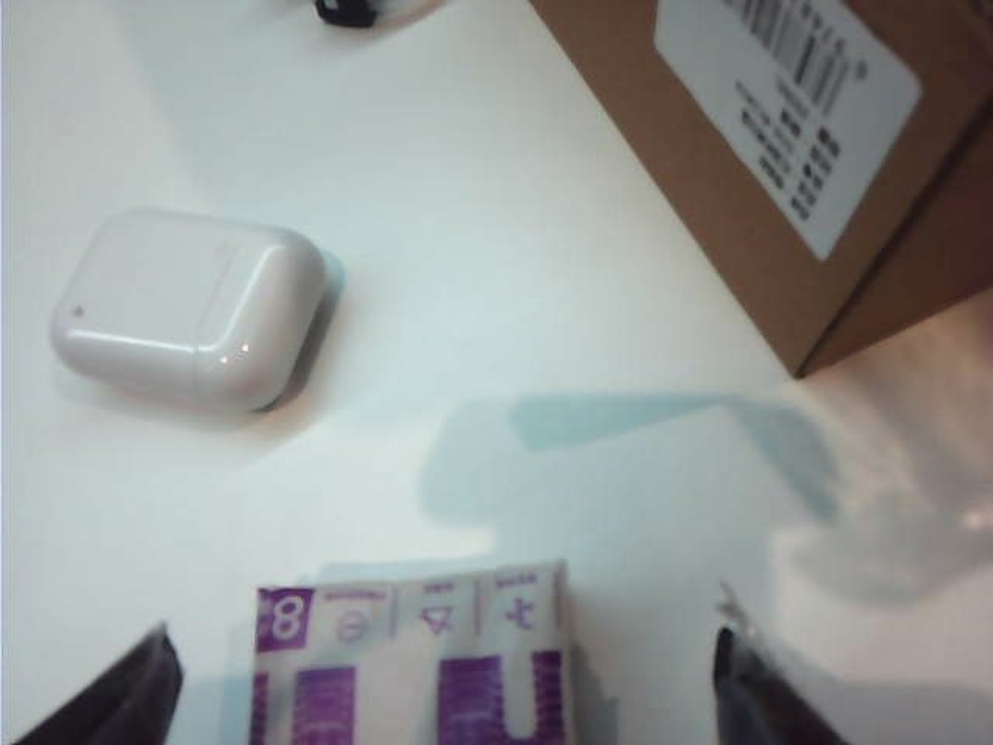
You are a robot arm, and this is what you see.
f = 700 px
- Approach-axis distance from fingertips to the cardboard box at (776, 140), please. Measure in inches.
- The along-axis distance from the fingertips to the cardboard box at (776, 140) works out to 2.3 inches.
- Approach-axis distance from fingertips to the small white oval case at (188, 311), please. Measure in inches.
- The along-axis distance from the fingertips to the small white oval case at (188, 311) works out to 2.7 inches.
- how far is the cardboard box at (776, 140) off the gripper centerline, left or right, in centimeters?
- Laterally, the cardboard box at (776, 140) lies away from the gripper tips by 5.3 centimeters to the right.
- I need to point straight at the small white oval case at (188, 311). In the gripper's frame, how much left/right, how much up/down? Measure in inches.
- To center the small white oval case at (188, 311) on the tool axis, the gripper moves 2.3 inches to the left and 0.8 inches up.
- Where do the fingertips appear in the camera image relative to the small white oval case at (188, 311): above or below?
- In the camera image, the fingertips are below the small white oval case at (188, 311).
